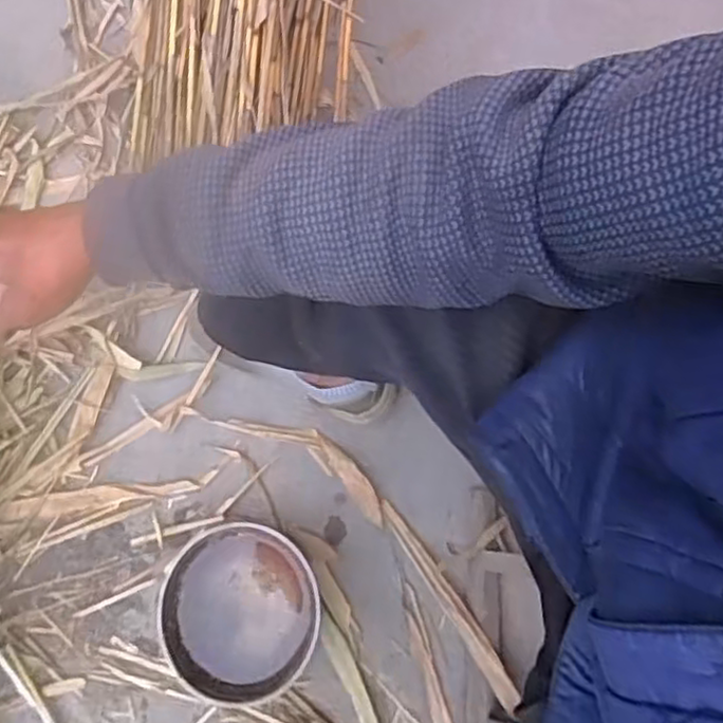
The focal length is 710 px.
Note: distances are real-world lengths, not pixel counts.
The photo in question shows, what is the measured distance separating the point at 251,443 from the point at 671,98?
68.4 centimetres

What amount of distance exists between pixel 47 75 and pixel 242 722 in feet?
2.750

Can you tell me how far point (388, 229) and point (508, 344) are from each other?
12.8 centimetres

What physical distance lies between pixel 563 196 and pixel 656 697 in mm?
185

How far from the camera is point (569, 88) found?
31.9cm

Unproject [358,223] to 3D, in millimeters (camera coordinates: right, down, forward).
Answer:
(-4, -77, 368)

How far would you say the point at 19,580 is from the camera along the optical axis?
816 mm

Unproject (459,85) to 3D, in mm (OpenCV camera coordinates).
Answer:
(50, -148, 358)

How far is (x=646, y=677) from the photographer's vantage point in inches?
11.31

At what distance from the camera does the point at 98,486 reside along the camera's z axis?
85.1 centimetres

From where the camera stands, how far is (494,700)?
0.834 m

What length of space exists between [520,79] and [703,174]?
11.9cm

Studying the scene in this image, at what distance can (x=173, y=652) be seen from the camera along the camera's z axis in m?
0.784

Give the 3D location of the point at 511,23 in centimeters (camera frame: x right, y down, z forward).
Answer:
(22.1, -51.5, 101.1)

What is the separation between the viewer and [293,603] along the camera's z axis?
822 mm

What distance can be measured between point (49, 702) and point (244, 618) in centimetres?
21.5

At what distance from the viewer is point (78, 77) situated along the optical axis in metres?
0.875

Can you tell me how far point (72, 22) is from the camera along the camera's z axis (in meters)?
0.921
